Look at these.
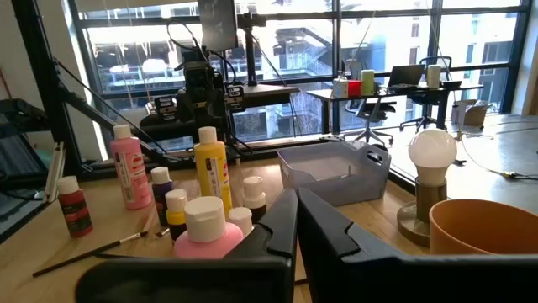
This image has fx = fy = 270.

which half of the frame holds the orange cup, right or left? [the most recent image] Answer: right
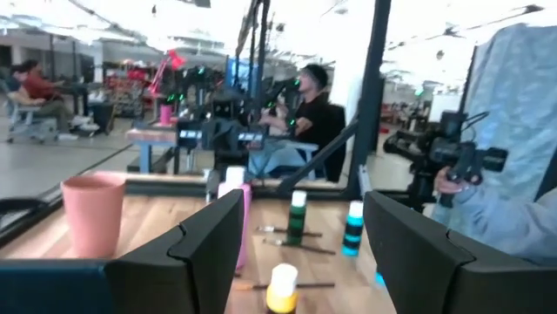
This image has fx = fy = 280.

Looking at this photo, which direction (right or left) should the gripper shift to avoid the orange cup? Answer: right
